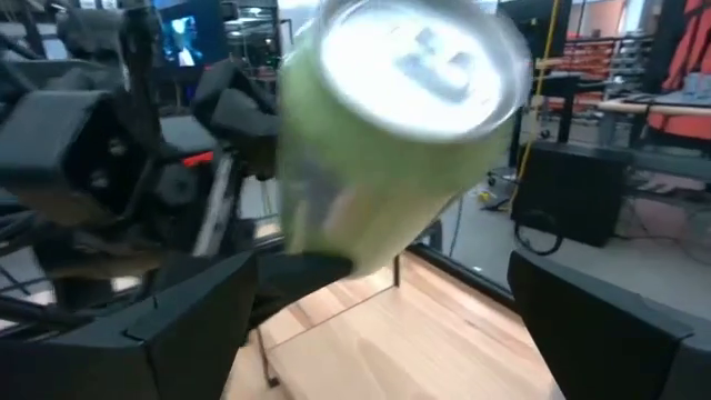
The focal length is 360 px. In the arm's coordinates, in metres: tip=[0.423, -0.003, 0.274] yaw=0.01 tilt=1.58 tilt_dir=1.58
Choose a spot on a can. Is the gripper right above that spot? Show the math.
Can: at (406, 83)
Spot straight below the gripper: (387, 263)
Error right in the picture ≈ 0.007 m
Error up in the picture ≈ 0.007 m
Picture right, in the arm's axes = (cos(yaw), sin(yaw)) = (cos(0.01), sin(0.01)) = (1.000, 0.010)
Picture up, in the arm's axes = (-sin(yaw), cos(yaw)) = (-0.010, 1.000)
Move = error right · picture right + error up · picture up = 0.007 · (1.000, 0.010) + 0.007 · (-0.010, 1.000) = (0.007, 0.007) m
Goal = tip + move = (0.423, -0.003) + (0.007, 0.007) = (0.430, 0.004) m
Length of the move = √(0.007² + 0.007²) = 0.010 m
Lined up (within 0.02 m)? 0.010 < 0.02, so yes
